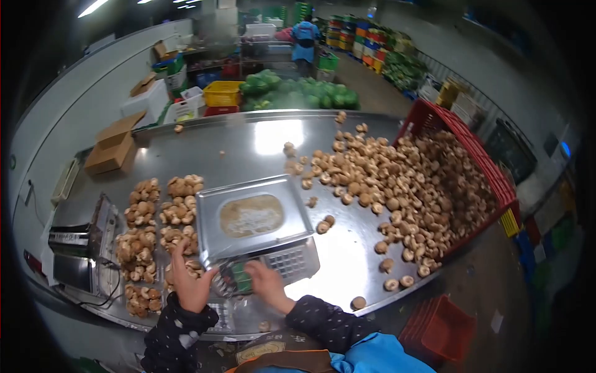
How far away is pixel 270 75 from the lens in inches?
87.17

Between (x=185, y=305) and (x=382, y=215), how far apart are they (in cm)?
74.6

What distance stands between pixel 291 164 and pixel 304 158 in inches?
3.16

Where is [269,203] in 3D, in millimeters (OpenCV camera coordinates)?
(-99, 69, 615)

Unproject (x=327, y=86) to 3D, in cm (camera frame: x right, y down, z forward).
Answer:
(33.1, -115.5, 207.1)

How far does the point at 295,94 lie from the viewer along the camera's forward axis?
2.168 meters

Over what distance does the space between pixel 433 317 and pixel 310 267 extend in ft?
3.996

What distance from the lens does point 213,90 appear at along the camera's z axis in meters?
2.433

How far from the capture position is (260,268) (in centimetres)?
37.3

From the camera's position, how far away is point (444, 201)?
0.620 meters

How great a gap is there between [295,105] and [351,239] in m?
1.714

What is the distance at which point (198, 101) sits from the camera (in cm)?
231.6

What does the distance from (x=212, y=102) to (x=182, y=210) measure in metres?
2.372

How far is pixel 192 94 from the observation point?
236.5 centimetres

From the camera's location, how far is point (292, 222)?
567 mm

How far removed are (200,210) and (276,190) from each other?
26.1cm

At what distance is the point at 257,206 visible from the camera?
0.611 m

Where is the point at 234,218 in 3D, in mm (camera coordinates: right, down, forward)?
(-201, 111, 556)
